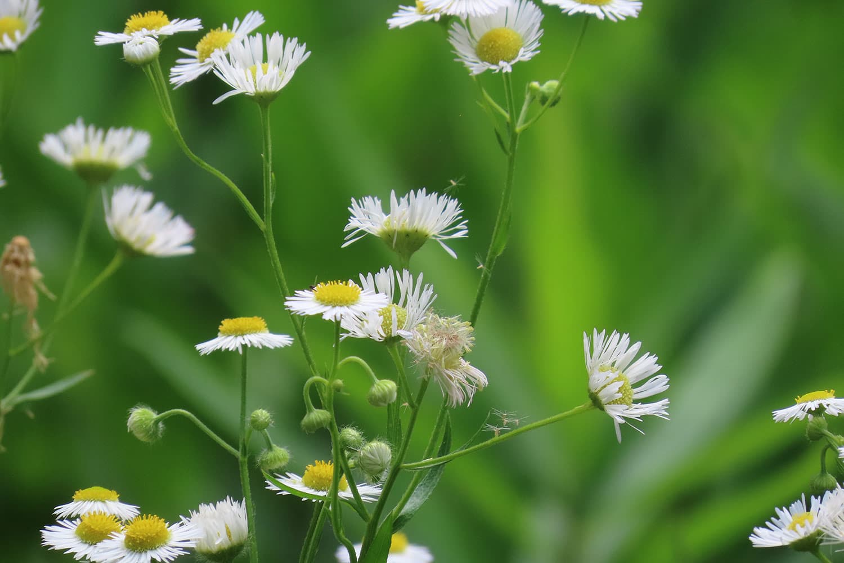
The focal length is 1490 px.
Measured along its longest side, the white daisy flower at x=408, y=221 is about 0.016 m.
